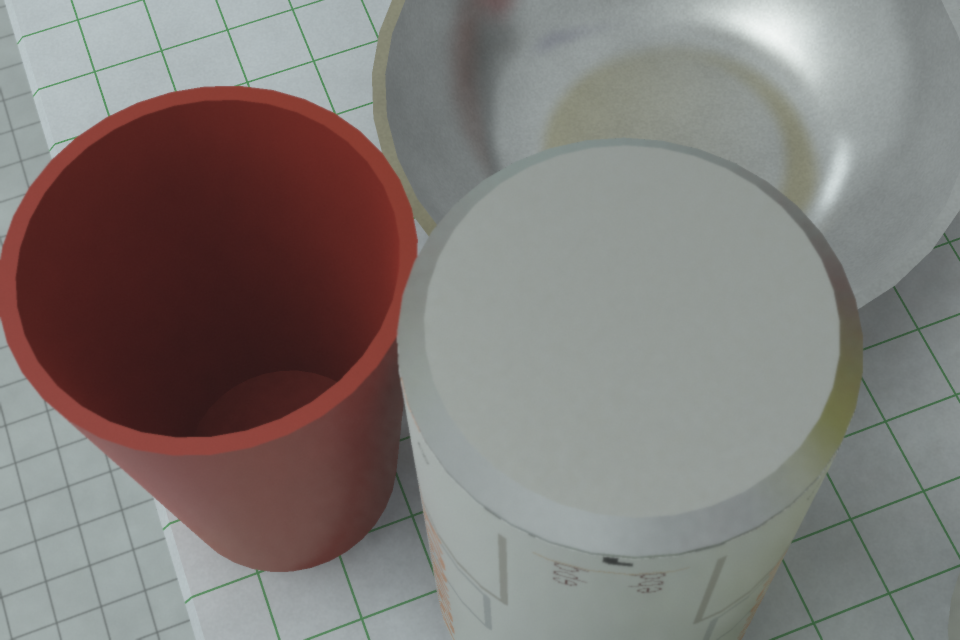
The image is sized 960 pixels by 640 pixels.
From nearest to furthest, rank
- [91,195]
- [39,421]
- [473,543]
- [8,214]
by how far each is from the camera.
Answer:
[473,543] < [91,195] < [39,421] < [8,214]

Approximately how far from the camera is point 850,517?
325mm

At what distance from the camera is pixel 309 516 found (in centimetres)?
28.4

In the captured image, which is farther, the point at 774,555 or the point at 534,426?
the point at 774,555

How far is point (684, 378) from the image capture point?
207 mm

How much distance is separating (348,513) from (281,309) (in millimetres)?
48

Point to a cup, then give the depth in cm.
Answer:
[223,314], 31.6 cm

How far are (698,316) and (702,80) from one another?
0.17m

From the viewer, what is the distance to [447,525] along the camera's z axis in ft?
0.76

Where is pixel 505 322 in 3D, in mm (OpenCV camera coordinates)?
(4, 0, 212)

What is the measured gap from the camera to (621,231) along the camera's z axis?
0.715 feet

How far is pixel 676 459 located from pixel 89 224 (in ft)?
0.40

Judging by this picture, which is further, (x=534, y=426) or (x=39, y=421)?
(x=39, y=421)

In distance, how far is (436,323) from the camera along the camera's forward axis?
0.21 meters

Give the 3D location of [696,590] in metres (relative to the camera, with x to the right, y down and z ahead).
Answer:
(0.031, 0.039, 0.219)

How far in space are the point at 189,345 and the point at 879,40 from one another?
0.18m

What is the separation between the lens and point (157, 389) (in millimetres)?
311

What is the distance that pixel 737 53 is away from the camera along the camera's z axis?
375mm
